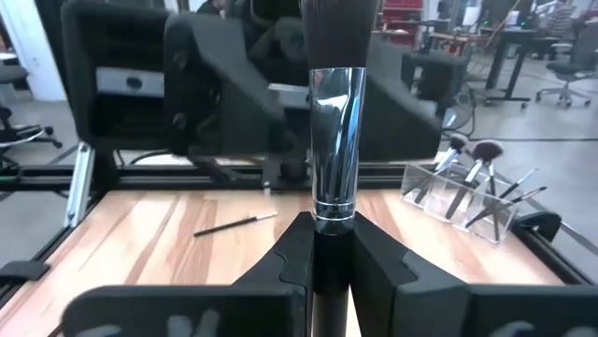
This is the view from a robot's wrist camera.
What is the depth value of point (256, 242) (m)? 0.465 metres
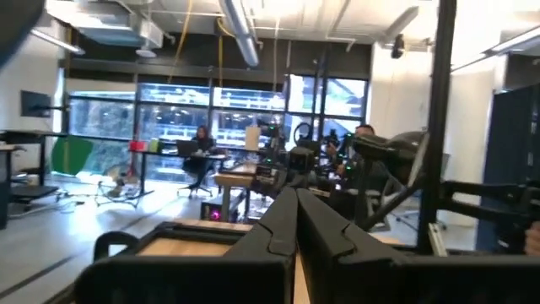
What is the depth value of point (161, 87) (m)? 4.635 metres
